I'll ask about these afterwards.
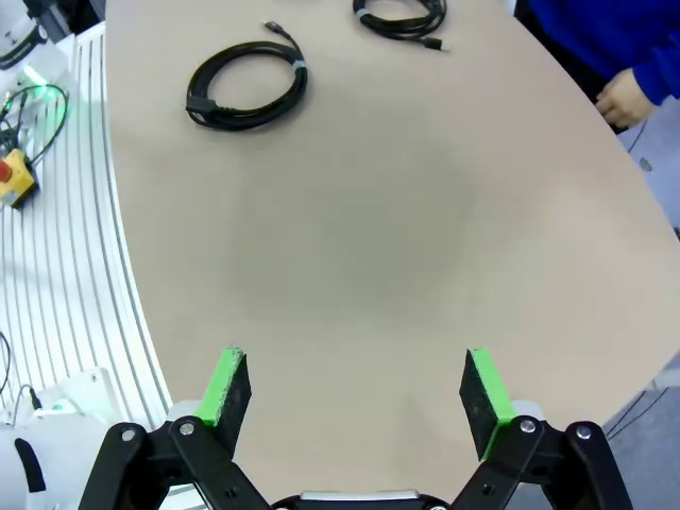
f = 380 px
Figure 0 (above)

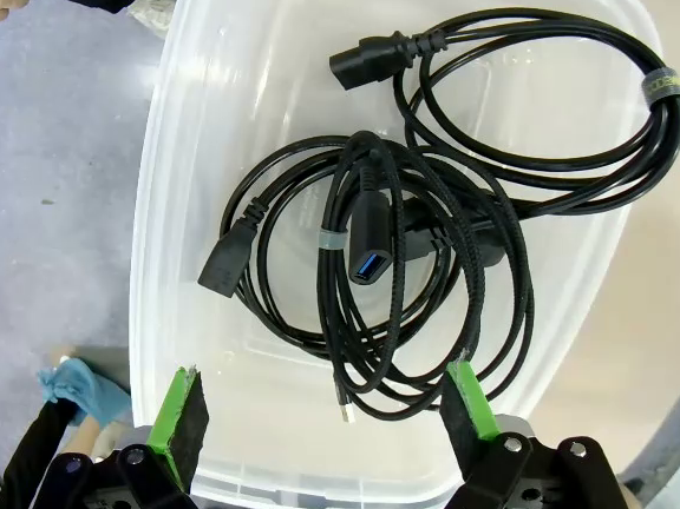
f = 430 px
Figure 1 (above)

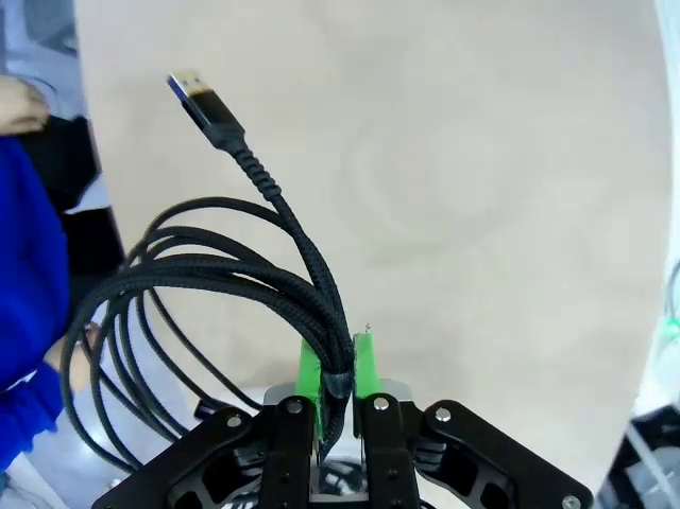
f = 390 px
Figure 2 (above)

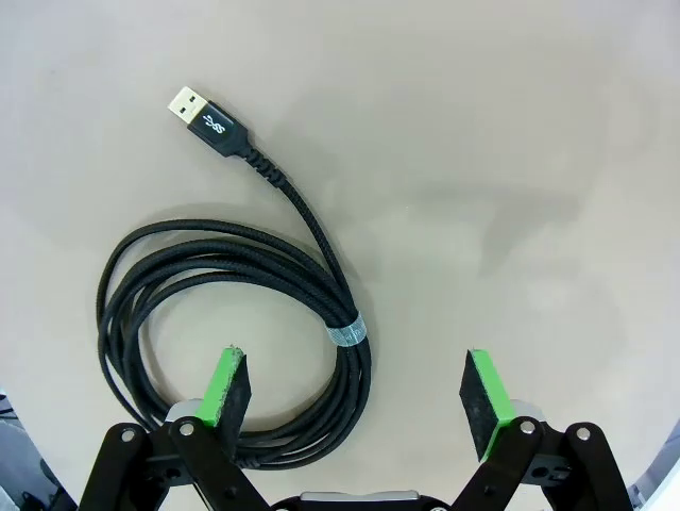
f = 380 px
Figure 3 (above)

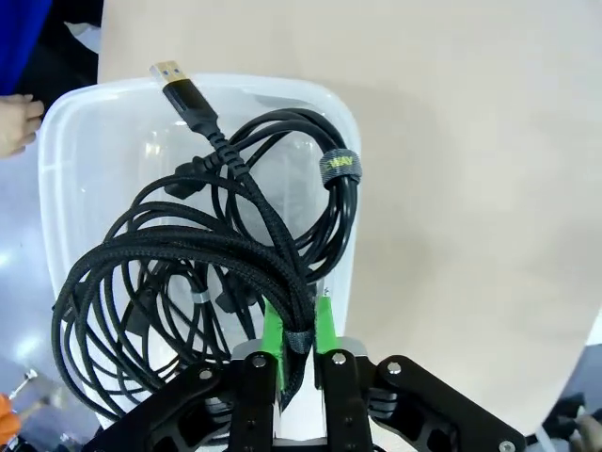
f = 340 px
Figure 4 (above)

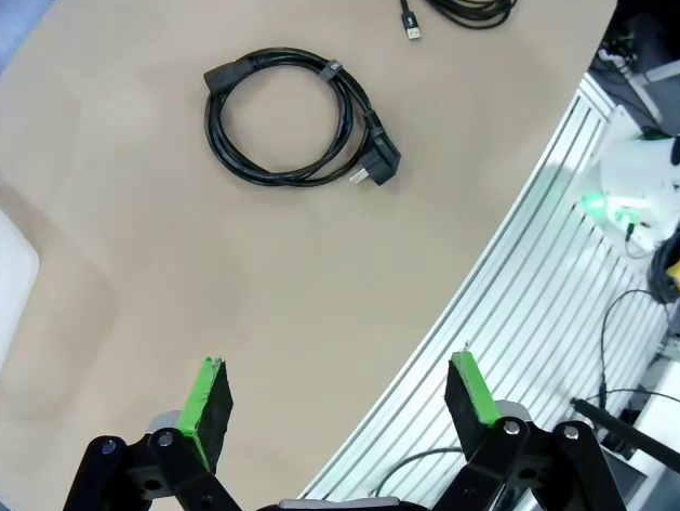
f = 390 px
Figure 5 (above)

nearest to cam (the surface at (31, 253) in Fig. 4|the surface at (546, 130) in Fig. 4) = surface at (546, 130) in Fig. 4
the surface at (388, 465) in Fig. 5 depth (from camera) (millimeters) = 558
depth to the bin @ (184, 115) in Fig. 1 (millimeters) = 160
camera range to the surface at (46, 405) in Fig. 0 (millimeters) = 408
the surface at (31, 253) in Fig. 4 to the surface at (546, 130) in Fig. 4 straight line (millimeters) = 1999
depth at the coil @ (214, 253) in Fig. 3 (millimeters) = 158
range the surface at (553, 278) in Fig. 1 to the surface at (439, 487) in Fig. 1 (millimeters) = 157
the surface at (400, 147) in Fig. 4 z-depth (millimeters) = 277
